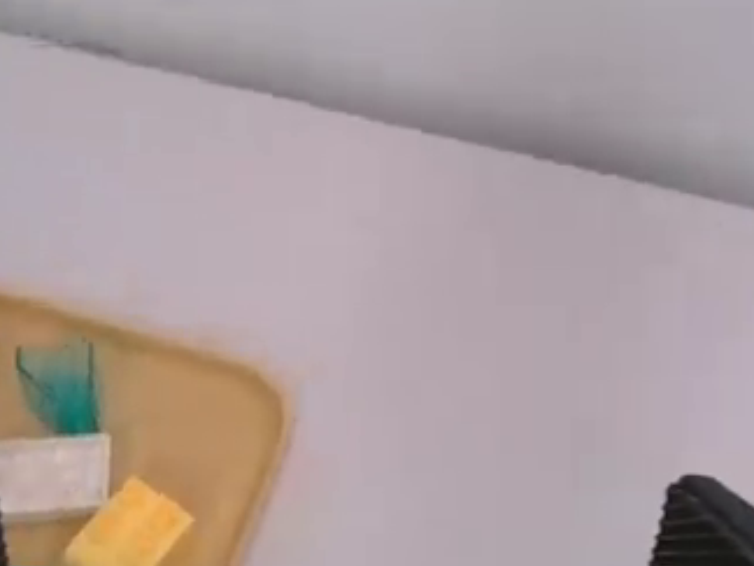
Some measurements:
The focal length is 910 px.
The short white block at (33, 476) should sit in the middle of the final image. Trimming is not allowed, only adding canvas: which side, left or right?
left
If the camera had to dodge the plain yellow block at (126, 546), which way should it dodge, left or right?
right
